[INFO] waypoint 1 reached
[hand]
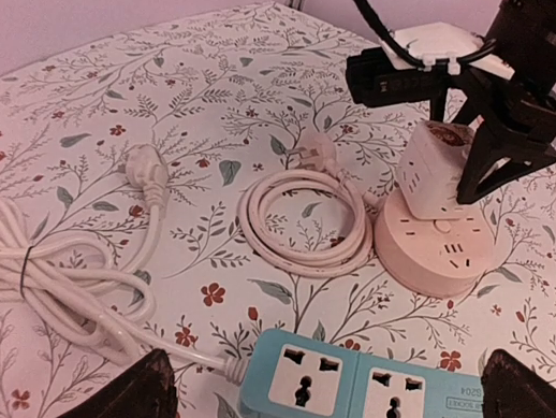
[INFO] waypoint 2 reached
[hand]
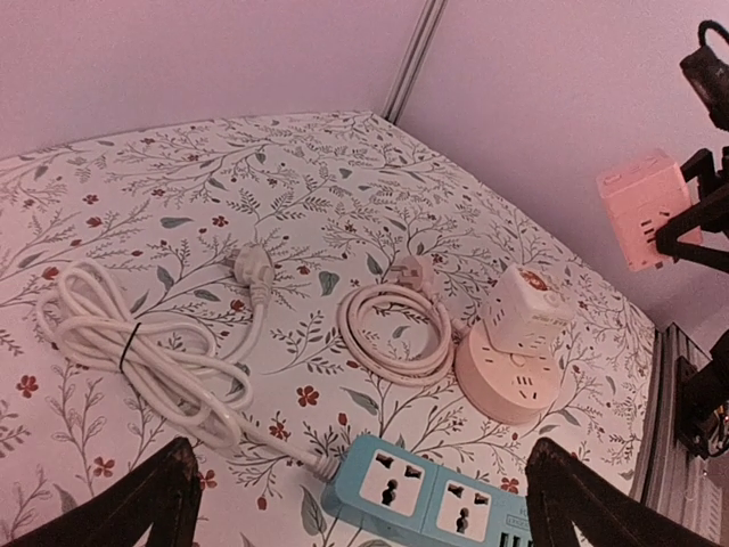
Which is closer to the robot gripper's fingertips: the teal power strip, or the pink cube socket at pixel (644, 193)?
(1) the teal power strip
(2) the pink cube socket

(1) the teal power strip

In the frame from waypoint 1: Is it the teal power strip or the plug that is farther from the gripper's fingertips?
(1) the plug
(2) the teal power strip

(1) the plug

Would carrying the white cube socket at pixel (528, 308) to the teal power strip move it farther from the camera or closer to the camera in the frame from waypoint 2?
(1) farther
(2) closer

(2) closer

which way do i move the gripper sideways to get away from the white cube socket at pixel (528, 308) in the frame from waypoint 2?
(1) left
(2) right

(1) left

